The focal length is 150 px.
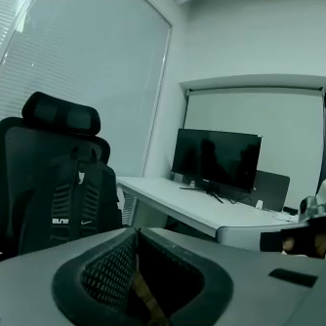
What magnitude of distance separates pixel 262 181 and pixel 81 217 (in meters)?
1.126

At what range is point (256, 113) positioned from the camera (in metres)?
1.229

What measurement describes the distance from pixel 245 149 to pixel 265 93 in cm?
72.3

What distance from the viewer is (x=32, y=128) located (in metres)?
0.468

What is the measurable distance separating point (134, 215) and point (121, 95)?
1087 millimetres

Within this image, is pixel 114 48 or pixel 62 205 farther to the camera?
pixel 114 48

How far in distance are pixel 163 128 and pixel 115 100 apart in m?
0.589

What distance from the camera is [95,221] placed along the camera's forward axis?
447 mm

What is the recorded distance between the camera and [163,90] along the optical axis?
1.349 m

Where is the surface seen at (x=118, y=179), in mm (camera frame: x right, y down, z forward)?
(-318, 119, 1026)

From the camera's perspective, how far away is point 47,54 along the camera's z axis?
0.533 m

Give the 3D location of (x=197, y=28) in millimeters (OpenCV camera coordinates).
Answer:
(494, -1623, 1432)

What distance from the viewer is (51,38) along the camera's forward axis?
0.519 metres

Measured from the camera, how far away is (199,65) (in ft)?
4.611

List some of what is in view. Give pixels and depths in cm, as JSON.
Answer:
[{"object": "chair", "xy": [61, 112], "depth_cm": 56.3}]

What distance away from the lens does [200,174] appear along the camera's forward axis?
3.733 ft

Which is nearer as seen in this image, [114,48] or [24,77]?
[24,77]

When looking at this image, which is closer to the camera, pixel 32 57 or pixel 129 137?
pixel 32 57
